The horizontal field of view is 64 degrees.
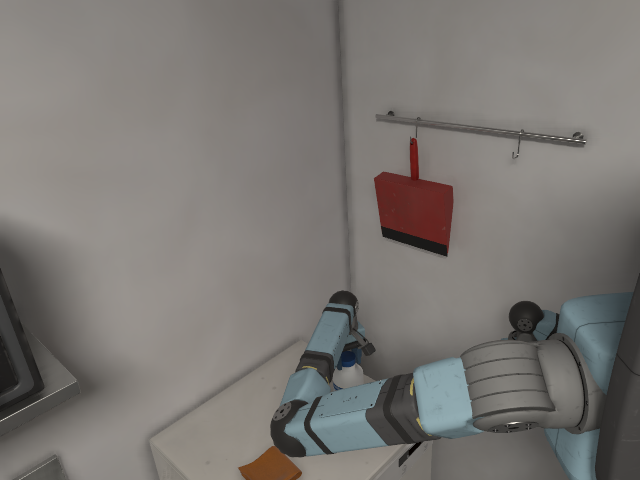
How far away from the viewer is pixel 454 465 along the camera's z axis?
191.4cm

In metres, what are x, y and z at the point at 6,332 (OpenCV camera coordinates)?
(-0.481, 0.142, 0.787)

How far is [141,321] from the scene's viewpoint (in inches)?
52.58

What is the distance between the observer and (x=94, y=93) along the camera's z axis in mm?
1105

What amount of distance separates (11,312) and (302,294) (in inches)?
42.32

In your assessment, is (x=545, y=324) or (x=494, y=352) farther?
(x=545, y=324)

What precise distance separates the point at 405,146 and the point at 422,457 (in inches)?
36.25

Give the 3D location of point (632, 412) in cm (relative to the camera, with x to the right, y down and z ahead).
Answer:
(34.4, 19.0, 56.5)

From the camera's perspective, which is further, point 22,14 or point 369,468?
point 369,468

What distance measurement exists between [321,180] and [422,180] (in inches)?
14.01

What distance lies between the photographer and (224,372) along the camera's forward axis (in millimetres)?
1600

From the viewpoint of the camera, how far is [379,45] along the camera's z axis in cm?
149.8

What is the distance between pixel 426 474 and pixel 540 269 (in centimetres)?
70.5

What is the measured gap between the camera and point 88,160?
1132mm

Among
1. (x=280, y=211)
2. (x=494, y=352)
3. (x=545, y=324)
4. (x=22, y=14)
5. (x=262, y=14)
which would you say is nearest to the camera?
(x=494, y=352)

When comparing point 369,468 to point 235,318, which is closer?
point 369,468

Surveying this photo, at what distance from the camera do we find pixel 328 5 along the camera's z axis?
152.4cm

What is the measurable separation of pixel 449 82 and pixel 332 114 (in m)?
0.41

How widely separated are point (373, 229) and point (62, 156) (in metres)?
1.01

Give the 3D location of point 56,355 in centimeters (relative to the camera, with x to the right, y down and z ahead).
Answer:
(-61.2, 26.8, 119.3)

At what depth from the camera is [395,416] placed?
0.78m

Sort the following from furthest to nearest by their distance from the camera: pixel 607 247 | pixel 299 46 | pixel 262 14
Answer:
pixel 299 46 → pixel 262 14 → pixel 607 247

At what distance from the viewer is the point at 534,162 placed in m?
1.30
